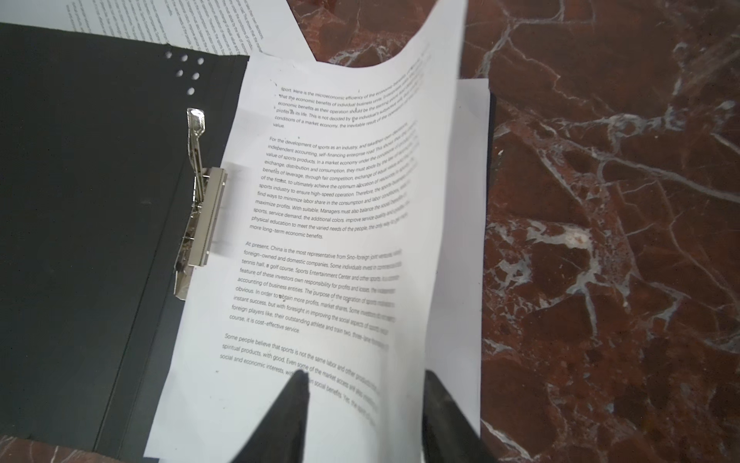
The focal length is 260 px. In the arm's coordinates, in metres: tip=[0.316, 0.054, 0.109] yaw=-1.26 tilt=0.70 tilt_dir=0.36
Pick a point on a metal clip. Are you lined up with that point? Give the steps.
Metal clip: at (209, 182)
Spot straight below the gripper: (363, 341)
Error right in the picture ≈ -0.112 m
Error up in the picture ≈ 0.107 m
Picture right, in the arm's axes = (cos(yaw), sin(yaw)) = (cos(-1.26), sin(-1.26)) = (0.306, -0.952)
Picture up, in the arm's axes = (-sin(yaw), cos(yaw)) = (0.952, 0.306)
Move = error right * picture right + error up * picture up = -0.112 * (0.306, -0.952) + 0.107 * (0.952, 0.306) = (0.068, 0.139) m
Target = tip + move = (0.316, 0.054) + (0.068, 0.139) = (0.384, 0.193) m
Distance to move = sqrt(0.068^2 + 0.139^2) = 0.155 m
Lined up (within 0.02 m)? 0.155 >= 0.02, so no
